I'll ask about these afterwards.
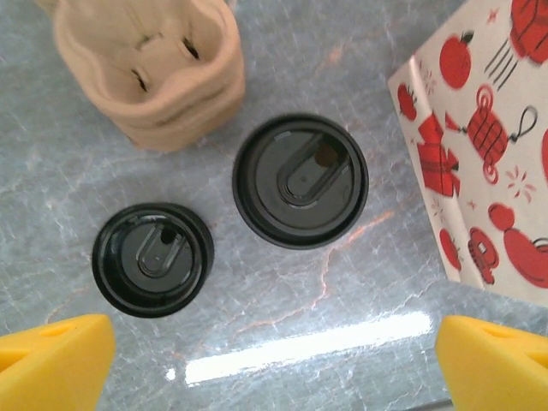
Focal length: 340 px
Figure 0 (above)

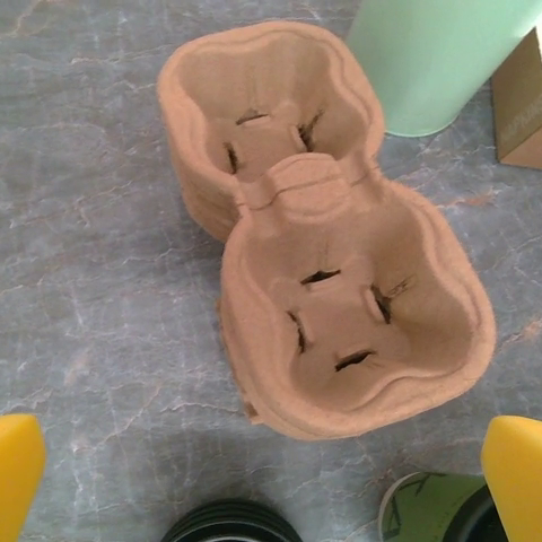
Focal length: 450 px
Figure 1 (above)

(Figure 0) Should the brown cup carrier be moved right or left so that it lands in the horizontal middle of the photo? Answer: right
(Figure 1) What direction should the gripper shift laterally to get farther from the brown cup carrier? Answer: left
